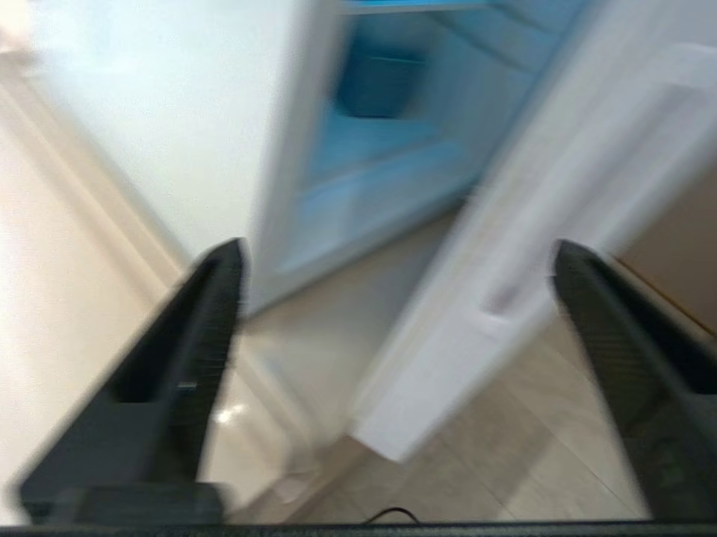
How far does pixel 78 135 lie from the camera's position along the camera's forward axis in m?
0.435

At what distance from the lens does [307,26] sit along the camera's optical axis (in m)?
0.212

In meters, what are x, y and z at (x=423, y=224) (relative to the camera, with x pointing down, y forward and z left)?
(-0.050, 0.554, -0.073)

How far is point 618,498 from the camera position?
141.8cm

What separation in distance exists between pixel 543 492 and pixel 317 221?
128.1 cm

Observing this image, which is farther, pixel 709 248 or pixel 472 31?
pixel 709 248

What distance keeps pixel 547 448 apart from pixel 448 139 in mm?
1221

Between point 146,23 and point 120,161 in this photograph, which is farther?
point 120,161

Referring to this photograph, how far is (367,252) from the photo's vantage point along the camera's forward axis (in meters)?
0.477

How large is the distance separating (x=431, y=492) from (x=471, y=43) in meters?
1.114

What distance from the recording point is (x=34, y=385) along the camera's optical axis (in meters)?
0.323

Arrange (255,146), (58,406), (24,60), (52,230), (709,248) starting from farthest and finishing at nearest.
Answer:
(709,248) → (24,60) → (52,230) → (58,406) → (255,146)

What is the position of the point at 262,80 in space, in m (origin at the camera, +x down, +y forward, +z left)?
(-0.087, 0.227, 0.044)

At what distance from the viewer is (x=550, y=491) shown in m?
1.375

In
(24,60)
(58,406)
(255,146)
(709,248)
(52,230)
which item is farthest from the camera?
(709,248)

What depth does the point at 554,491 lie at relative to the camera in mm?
1379

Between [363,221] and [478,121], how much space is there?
0.625 feet

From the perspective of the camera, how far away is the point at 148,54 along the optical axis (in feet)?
0.947

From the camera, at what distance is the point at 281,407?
1.100ft

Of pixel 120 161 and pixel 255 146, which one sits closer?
pixel 255 146

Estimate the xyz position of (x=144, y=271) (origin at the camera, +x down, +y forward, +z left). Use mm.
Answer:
(3, 385, 169)

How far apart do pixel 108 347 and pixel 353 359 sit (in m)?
0.189

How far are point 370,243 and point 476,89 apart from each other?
20.9 cm
